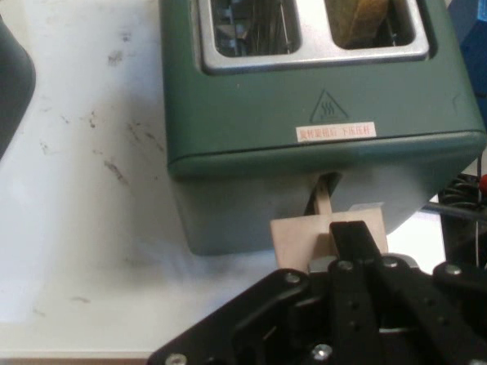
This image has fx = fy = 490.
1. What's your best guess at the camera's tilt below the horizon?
70°
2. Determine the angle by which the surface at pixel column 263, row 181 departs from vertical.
1°
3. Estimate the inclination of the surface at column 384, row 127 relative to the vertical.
86°
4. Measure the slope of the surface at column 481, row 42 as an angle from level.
90°
